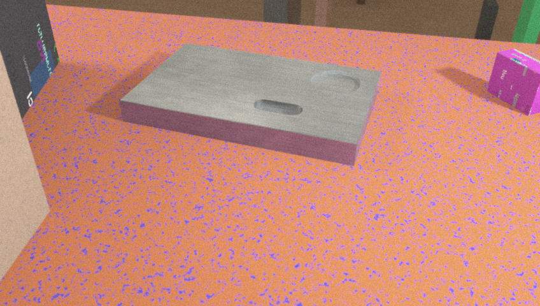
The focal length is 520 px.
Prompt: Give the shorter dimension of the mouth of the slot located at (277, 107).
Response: About 2 centimetres.

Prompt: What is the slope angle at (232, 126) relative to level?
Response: About 90°.

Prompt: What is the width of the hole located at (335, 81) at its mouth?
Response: About 5 centimetres.

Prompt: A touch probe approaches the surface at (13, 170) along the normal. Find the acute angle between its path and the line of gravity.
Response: About 90°.

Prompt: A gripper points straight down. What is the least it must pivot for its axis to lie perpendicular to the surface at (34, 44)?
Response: About 90°.

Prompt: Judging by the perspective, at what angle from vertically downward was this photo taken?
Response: About 55°.

